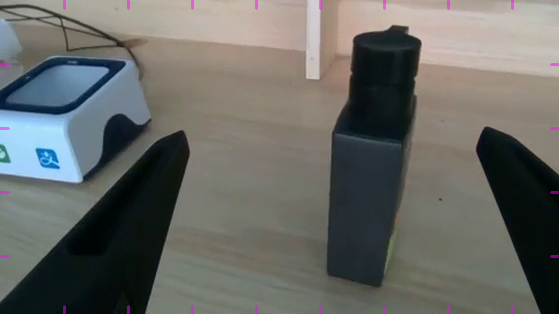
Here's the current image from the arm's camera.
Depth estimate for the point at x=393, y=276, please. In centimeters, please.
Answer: 25.2 centimeters
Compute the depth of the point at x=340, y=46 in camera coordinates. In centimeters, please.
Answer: 53.7 centimeters
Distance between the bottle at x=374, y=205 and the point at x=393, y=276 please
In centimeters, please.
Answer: 8.4 centimeters
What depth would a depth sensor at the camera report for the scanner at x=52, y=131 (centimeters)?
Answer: 30.7 centimeters
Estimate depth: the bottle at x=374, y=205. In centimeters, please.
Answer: 19.6 centimeters
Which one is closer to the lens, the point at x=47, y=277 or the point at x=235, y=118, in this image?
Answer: The point at x=47, y=277
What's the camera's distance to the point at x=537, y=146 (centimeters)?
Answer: 34.6 centimeters
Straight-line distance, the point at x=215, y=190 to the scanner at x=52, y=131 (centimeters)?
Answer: 13.6 centimeters
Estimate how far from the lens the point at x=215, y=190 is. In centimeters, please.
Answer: 34.1 centimeters
